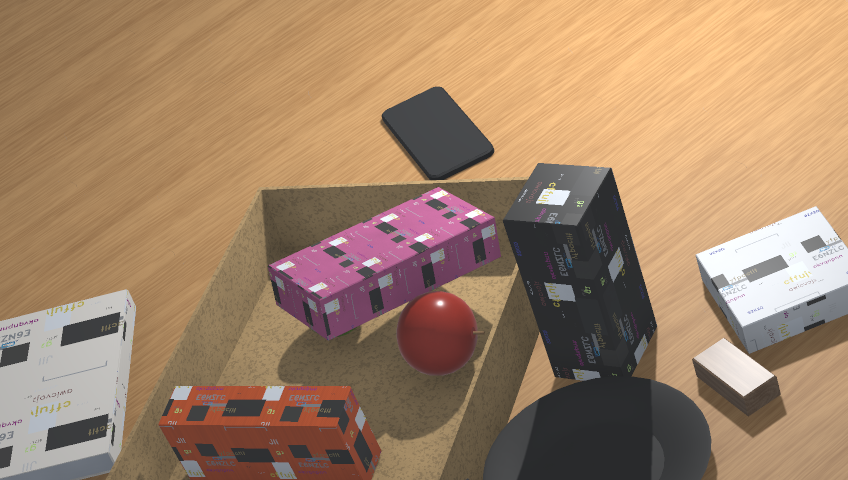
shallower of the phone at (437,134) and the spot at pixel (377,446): The spot at pixel (377,446)
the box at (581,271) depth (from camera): 1.7 m
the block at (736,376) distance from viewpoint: 1.7 m
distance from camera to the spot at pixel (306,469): 1.8 m
